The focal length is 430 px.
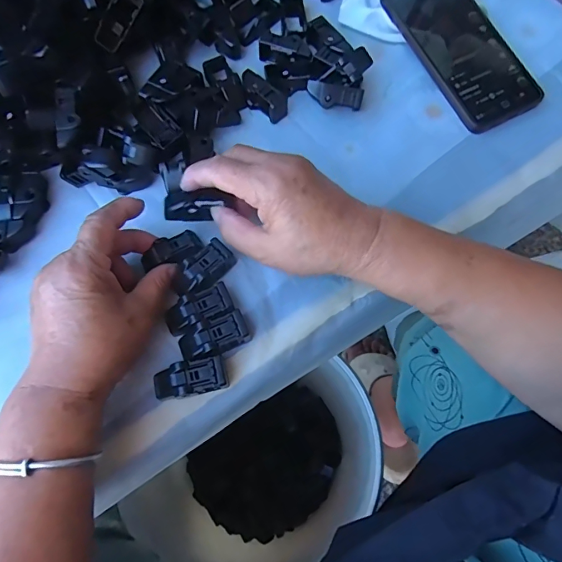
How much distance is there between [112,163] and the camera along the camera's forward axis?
0.336 m

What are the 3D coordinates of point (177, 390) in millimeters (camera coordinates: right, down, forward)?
(-69, 73, 287)

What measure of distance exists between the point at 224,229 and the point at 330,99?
159 millimetres

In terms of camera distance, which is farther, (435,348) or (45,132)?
(435,348)

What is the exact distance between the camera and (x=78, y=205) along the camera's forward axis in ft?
1.164

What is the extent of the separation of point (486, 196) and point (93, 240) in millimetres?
305

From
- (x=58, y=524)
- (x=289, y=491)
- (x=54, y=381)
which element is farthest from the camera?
(x=289, y=491)

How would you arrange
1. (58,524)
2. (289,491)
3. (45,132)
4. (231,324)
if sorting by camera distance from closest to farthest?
(58,524)
(231,324)
(45,132)
(289,491)

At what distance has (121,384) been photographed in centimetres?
29.9

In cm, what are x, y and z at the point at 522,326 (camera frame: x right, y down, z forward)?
(15.2, 2.9, 27.2)

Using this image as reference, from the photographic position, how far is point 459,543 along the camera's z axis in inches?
7.51

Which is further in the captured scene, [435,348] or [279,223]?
[435,348]

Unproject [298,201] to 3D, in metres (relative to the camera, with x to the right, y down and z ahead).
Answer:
(0.011, -0.049, 0.268)

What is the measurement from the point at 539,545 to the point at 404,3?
424mm

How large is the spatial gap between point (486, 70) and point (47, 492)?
453mm

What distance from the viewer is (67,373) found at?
9.69 inches

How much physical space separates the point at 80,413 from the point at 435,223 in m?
0.289

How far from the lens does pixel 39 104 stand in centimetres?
34.6

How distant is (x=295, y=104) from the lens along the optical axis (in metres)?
0.385

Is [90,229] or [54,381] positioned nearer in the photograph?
[54,381]

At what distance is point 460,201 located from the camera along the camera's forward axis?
0.357 meters

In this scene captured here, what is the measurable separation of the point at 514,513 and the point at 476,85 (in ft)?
1.114

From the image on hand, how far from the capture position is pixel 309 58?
0.387 metres
